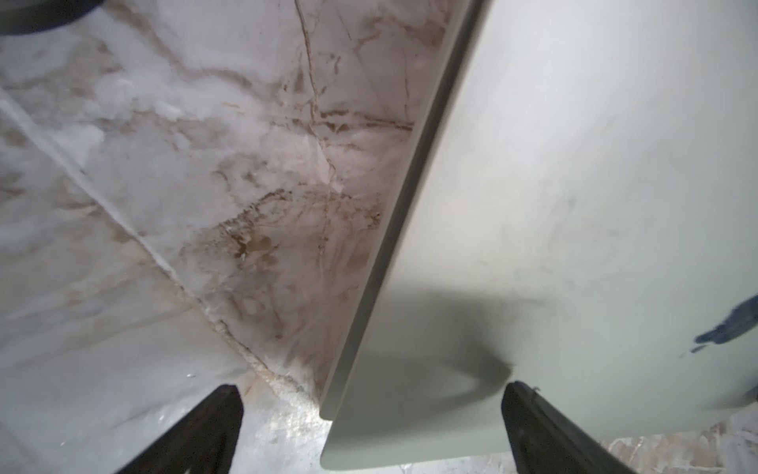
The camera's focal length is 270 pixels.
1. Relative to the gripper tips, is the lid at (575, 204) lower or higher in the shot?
higher
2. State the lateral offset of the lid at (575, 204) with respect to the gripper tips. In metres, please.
right 0.049 m
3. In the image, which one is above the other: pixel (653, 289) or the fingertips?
pixel (653, 289)
